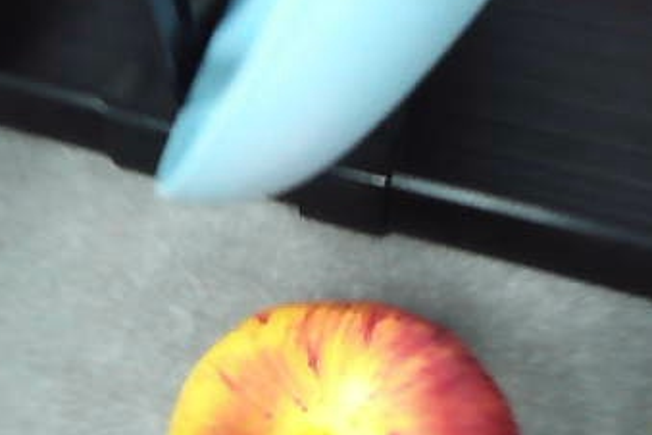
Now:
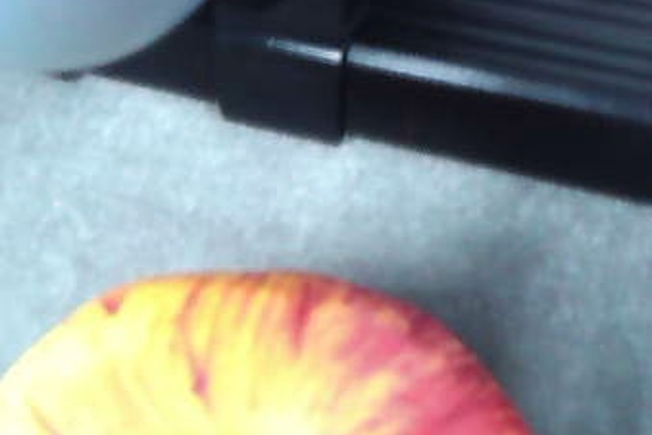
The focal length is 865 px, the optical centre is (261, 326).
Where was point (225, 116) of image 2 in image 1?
[301, 215]
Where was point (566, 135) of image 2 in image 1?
[538, 236]
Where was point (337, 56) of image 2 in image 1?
[383, 180]
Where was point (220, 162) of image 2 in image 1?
[297, 246]
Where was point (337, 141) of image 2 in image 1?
[380, 235]
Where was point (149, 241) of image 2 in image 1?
[246, 300]
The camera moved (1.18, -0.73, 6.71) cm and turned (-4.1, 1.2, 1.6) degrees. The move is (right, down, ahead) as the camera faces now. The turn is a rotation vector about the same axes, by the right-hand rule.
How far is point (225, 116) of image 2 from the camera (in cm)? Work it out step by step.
Match in image 1: (301, 215)
Lens distortion: small
Without the rotation = (301, 215) rotated by (4.1, -1.2, -1.6) degrees = (279, 151)
Disparity in x = 279 - 225 = 54 px
Pixels from centre = 279 - 261 = 18 px
Depth = (focal length × move right - pixels from centre × move ahead) / disparity = (865 × 1.18 - 18 × 6.71) / 54 = (1020.7 - 120.78) / 54 = 899.92 / 54 = 16.7 cm
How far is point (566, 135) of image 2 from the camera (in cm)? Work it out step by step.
Match in image 1: (538, 236)
Lens distortion: small
Without the rotation = (538, 236) rotated by (4.1, -1.2, -1.6) degrees = (517, 166)
Disparity in x = 517 - 566 = -49 px
Pixels from centre = 517 - 261 = 256 px
Depth = (focal length × move right - pixels from centre × move ahead) / disparity = (865 × 1.18 - 256 × 6.71) / (-49) = (1020.7 - 1717.76) / (-49) = -697.06 / (-49) = 14.2 cm
